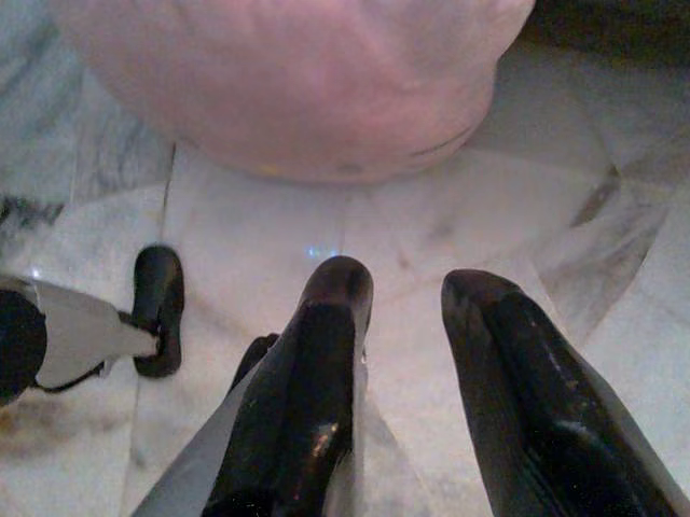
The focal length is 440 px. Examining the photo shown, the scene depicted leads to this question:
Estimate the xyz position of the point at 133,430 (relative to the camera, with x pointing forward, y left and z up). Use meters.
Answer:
(0.659, 0.322, -0.268)

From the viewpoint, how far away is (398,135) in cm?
41.1

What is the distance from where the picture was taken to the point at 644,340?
0.621 metres

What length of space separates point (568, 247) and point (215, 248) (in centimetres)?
51.8

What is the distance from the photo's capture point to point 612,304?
626 mm

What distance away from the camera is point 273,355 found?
0.230 feet

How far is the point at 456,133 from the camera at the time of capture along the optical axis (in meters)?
0.441

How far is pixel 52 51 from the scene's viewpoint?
0.667m

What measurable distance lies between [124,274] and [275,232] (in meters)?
0.241

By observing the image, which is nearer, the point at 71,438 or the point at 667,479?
the point at 667,479

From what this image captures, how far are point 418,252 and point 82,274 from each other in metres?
0.511

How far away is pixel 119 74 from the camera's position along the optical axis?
41.1cm

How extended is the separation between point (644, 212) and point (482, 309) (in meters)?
0.691

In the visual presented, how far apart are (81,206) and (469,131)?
0.575 meters

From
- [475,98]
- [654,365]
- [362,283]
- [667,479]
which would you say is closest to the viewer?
[667,479]

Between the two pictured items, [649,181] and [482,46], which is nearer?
[482,46]

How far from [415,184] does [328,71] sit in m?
0.321

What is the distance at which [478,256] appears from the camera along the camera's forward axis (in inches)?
24.60

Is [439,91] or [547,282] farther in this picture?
[547,282]

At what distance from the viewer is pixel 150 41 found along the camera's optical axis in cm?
35.6

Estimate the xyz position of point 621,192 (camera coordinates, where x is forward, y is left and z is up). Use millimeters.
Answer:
(630, -400, 89)

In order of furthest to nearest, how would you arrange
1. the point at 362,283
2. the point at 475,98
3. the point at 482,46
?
1. the point at 475,98
2. the point at 482,46
3. the point at 362,283

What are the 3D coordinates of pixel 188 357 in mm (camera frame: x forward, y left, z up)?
(656, 237, -156)
